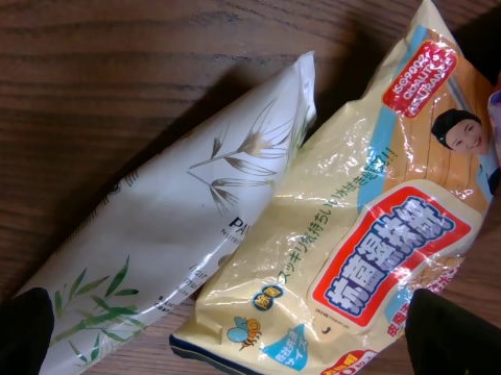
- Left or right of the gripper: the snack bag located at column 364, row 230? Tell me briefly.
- The answer is right.
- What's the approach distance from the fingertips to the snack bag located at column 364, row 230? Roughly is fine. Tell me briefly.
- About 8 centimetres.
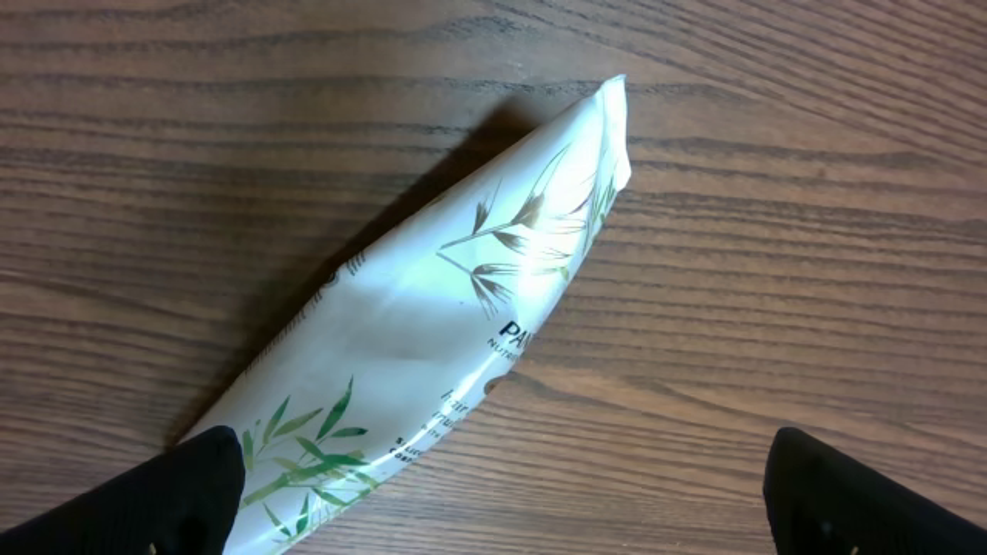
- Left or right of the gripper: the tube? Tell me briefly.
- The answer is left.
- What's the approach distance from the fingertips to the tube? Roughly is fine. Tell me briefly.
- About 5 centimetres.
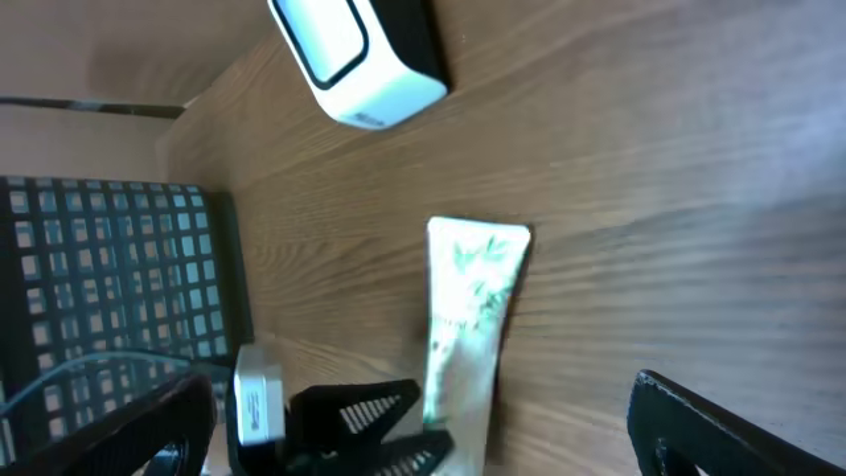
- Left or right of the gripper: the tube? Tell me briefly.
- The answer is right.
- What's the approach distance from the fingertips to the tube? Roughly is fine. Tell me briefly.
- About 19 centimetres.
